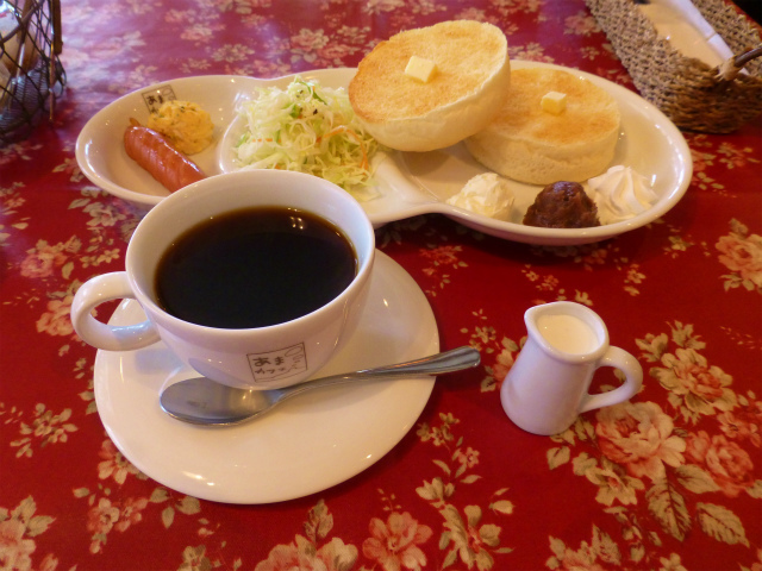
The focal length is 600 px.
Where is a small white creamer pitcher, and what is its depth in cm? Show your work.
Position in the image: (563, 369)
Endpoints: (516, 424), (603, 321)
Size in pixels = √((603 - 516)² + (424 - 321)²) = 135 px
Real size ≈ 5.2 cm
Distance = focal length · real size / size in pixels = 600 · 5.2 / 135 = 23.1 cm
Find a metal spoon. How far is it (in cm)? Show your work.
Position in the image: (262, 401)
Endpoints: (162, 408), (479, 358)
Size in pixels = √((479 - 162)² + (408 - 358)²) = 321 px
Real size ≈ 12.5 cm
Distance = focal length · real size / size in pixels = 600 · 12.5 / 321 = 23.4 cm
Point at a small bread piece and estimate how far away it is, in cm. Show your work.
Position in the image: (438, 95)
Endpoints: (357, 117), (507, 54)
Size in pixels = √((507 - 357)² + (117 - 54)²) = 163 px
Real size ≈ 9.9 cm
Distance = focal length · real size / size in pixels = 600 · 9.9 / 163 = 36.4 cm
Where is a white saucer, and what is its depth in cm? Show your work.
Position in the image: (287, 431)
Endpoints: (118, 447), (432, 378)
Size in pixels = √((432 - 118)² + (447 - 378)²) = 321 px
Real size ≈ 12.3 cm
Distance = focal length · real size / size in pixels = 600 · 12.3 / 321 = 23.0 cm
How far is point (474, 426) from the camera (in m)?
0.254
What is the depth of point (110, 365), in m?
0.249
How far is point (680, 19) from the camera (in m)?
0.489
